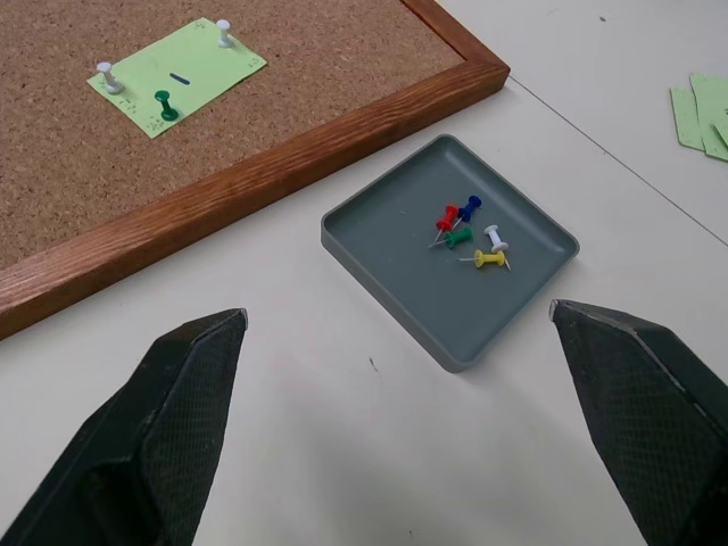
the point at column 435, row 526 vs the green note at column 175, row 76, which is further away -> The green note at column 175, row 76
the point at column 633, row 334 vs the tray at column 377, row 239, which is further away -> The tray at column 377, row 239
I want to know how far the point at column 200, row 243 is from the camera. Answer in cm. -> 20.2 centimeters
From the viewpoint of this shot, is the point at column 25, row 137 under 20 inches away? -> Yes
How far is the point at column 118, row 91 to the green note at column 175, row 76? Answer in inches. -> 1.1 inches
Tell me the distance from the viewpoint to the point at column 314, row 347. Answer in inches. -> 7.6 inches
